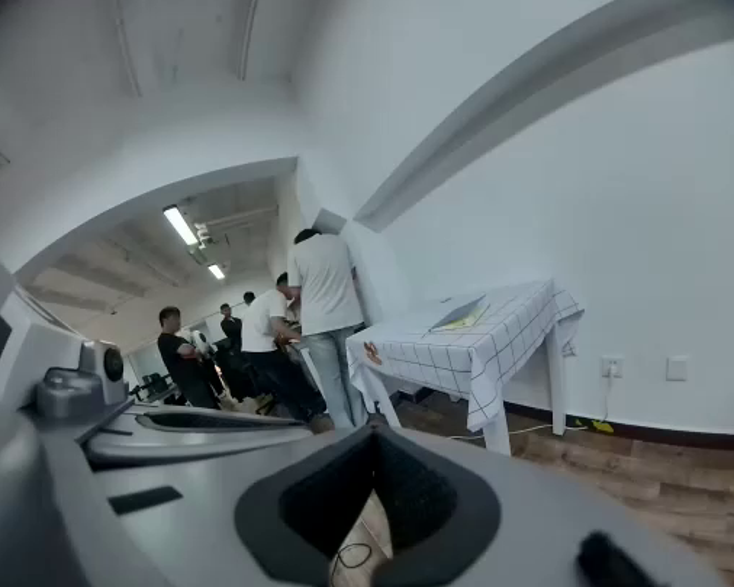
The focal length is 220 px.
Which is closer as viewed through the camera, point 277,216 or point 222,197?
point 222,197

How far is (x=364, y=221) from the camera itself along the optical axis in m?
1.596

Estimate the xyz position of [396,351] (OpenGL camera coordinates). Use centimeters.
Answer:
(10.1, -19.5, -71.6)

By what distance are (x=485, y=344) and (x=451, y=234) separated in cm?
77.7

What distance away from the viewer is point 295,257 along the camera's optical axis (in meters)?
1.449

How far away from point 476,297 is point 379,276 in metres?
0.772

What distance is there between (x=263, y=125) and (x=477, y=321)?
2.061 m

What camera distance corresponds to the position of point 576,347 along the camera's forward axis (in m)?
0.661

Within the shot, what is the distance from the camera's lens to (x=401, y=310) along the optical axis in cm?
157.2

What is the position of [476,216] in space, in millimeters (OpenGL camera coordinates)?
(497, 362, -929)

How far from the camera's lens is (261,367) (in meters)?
1.765

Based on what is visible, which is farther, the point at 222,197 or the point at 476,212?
the point at 222,197

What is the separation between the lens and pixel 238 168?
55.05 inches

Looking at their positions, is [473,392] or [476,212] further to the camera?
[476,212]

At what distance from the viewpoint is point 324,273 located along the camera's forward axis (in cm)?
144.5

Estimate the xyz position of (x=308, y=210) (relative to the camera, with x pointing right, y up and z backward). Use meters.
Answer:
(-0.475, 0.677, -1.726)

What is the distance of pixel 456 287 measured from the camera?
1.161 meters

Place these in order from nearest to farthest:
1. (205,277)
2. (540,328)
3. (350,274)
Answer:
(540,328) → (350,274) → (205,277)

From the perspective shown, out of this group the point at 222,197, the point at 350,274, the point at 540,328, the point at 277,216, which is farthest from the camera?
the point at 277,216

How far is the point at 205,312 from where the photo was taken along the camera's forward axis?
4865 millimetres

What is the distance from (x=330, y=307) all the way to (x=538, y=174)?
130.3 centimetres

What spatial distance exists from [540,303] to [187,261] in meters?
6.273

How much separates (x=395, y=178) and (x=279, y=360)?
65.66 inches
